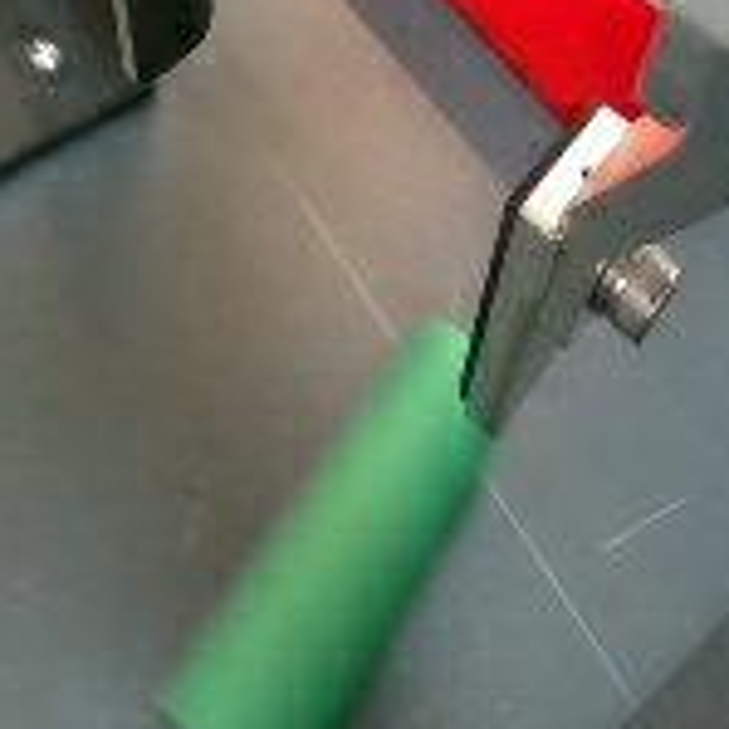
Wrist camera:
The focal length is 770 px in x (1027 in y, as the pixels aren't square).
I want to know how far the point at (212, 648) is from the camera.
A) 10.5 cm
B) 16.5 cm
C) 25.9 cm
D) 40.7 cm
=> B
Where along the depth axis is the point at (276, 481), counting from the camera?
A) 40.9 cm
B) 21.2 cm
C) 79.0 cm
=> B
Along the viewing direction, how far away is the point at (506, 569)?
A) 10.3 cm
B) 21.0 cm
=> B
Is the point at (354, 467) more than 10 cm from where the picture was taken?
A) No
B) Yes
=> B
